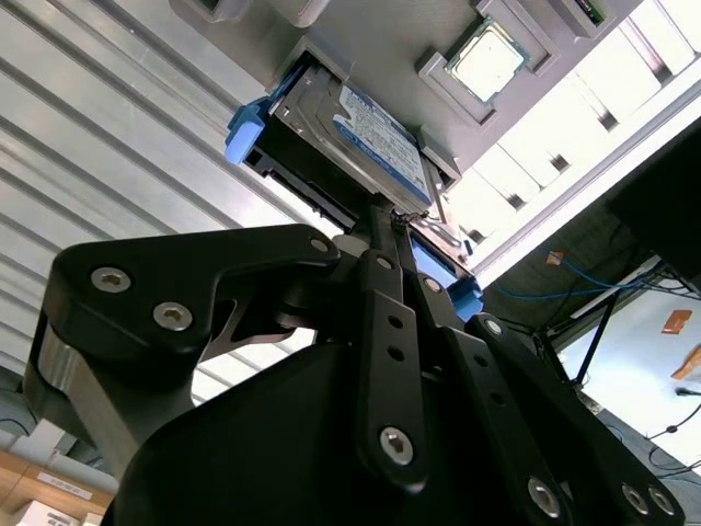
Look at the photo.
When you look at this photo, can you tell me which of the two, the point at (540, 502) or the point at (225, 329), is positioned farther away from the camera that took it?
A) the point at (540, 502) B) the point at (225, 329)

B

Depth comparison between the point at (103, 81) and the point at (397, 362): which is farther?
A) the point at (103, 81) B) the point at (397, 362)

A

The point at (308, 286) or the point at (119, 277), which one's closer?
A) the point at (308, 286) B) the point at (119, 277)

B

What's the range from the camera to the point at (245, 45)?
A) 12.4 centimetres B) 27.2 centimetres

B

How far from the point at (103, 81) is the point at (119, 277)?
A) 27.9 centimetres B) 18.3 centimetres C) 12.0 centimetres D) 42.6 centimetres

A

